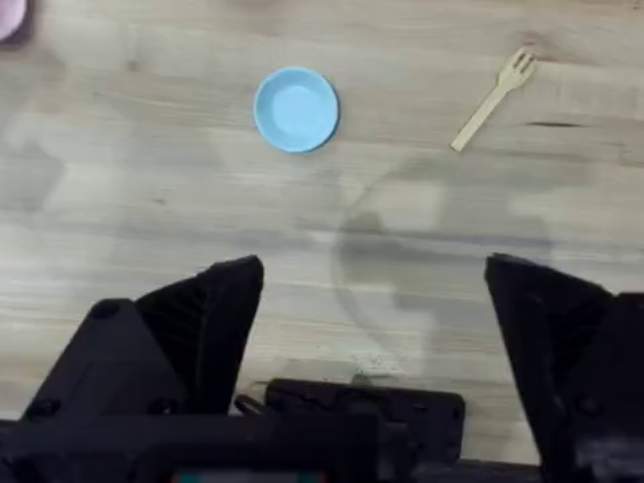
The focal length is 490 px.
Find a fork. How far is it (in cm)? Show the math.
Position in the image: (493, 102)
Endpoints: (457, 132), (533, 52)
Size in the image = sqrt((533 - 457)**2 + (132 - 52)**2) = 110 px
Physical size ~ 10.2 cm
Depth = focal length * physical size / size in the image = 490 * 10.2 / 110 = 45.4 cm
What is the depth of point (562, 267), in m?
0.486
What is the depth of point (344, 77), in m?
0.466
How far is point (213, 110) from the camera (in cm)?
47.0
